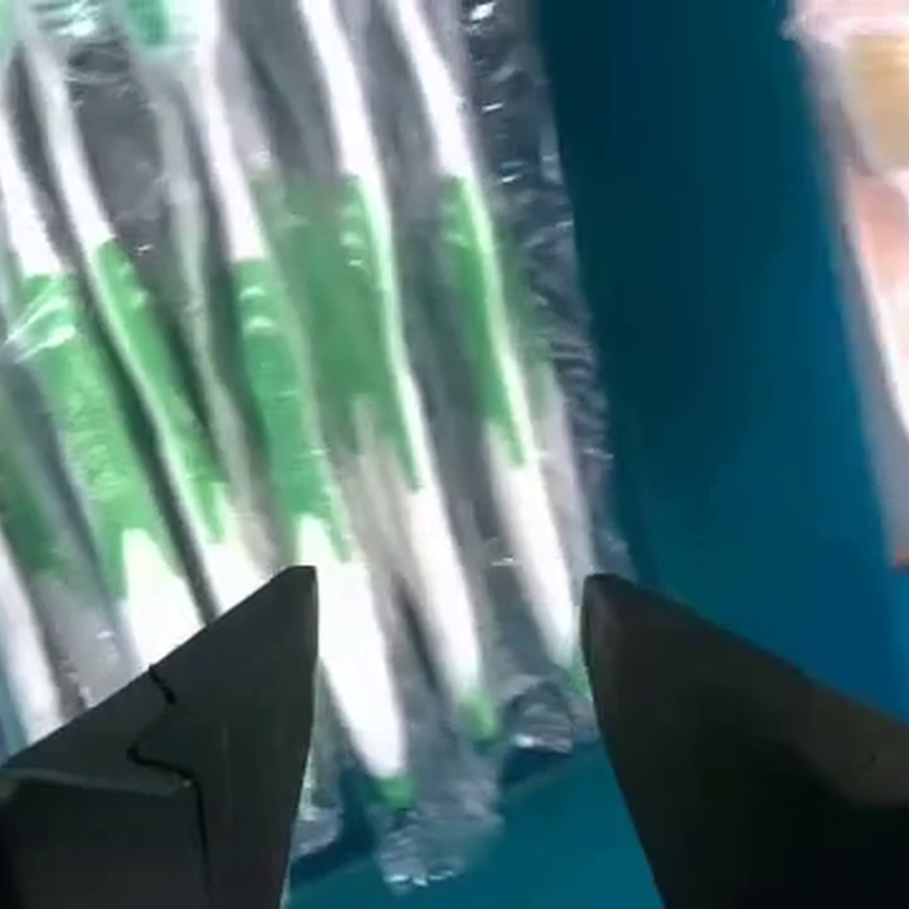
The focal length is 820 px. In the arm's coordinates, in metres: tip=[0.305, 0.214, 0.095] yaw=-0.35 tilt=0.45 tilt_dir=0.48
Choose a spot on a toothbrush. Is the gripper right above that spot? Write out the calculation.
Toothbrush: pixel (306, 496)
Spot straight below the gripper: (345, 553)
Error right in the picture ≈ -0.008 m
Error up in the picture ≈ 0.011 m
Picture right, in the arm's axes = (cos(yaw), sin(yaw)) = (cos(-0.35), sin(-0.35)) = (0.939, -0.343)
Picture up, in the arm's axes = (-sin(yaw), cos(yaw)) = (0.343, 0.939)
Move = error right × picture right + error up × picture up = -0.008 × (0.939, -0.343) + 0.011 × (0.343, 0.939) = (-0.004, 0.013) m
New position = tip + move = (0.305, 0.214) + (-0.004, 0.013) = (0.301, 0.227) m
Length of the move = √((-0.004)² + 0.013²) = 0.014 m
Lined up (within 0.02 m)? 0.014 < 0.02, so yes
